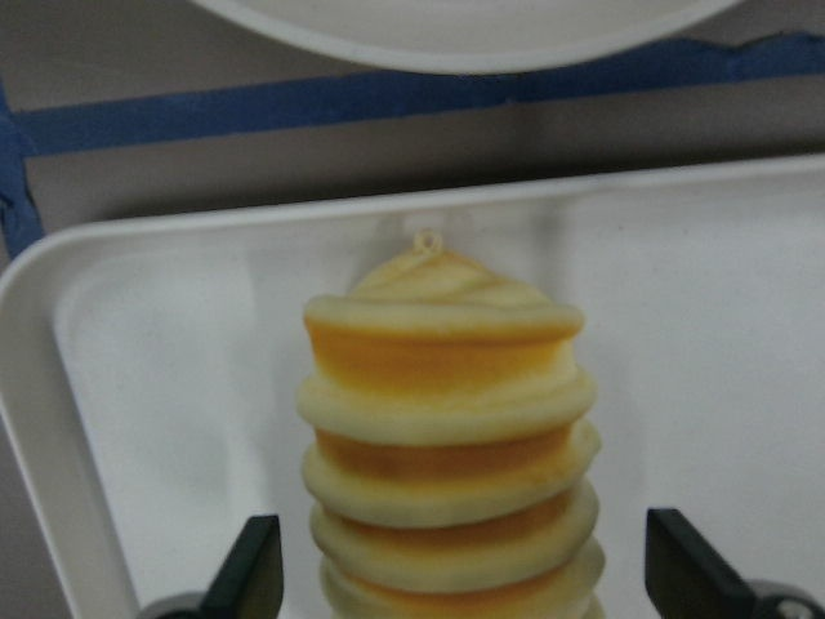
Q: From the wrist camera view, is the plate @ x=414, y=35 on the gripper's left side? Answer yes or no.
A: yes
